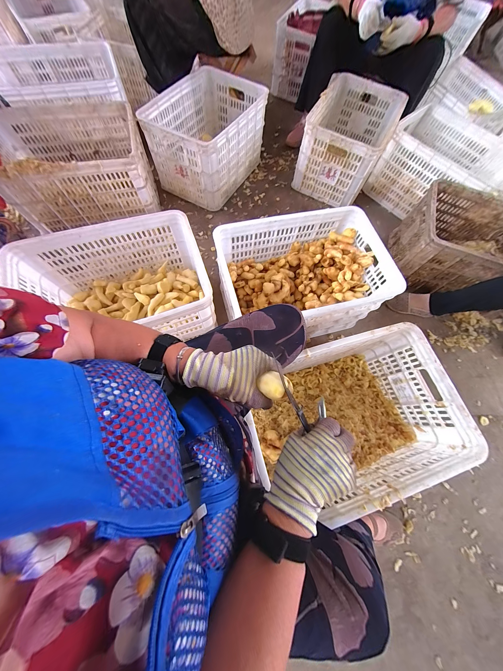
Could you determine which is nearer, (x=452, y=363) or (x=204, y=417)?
(x=204, y=417)

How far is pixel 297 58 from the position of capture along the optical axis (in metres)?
1.31

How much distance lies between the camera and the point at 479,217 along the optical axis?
0.89m

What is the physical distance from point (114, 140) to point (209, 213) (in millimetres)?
513

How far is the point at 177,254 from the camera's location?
0.82 m

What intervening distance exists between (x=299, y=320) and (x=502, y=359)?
1038 mm

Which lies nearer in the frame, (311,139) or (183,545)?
(183,545)

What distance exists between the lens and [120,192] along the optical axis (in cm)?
82.1

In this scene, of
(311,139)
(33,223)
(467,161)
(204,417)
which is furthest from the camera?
(467,161)

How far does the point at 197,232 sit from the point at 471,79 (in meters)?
1.76

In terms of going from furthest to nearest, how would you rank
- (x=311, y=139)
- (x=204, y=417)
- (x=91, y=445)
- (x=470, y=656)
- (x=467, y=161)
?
(x=467, y=161)
(x=311, y=139)
(x=470, y=656)
(x=204, y=417)
(x=91, y=445)

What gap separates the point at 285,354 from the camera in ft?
1.37

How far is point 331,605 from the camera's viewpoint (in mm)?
299

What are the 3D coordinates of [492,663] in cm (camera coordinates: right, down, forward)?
(63.7, 86.6, 56.3)

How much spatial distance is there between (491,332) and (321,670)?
128.7 centimetres

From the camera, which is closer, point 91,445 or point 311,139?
point 91,445

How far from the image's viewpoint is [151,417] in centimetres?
19.6

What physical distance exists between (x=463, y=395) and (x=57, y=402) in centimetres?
117.0

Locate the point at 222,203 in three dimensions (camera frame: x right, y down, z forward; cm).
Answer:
(-14.4, -65.2, 105.8)

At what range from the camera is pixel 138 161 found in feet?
2.51

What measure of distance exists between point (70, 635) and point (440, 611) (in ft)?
3.30

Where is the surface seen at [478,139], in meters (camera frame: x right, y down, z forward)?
(1.058, -0.915, 0.996)

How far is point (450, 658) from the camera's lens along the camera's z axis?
1.853 feet
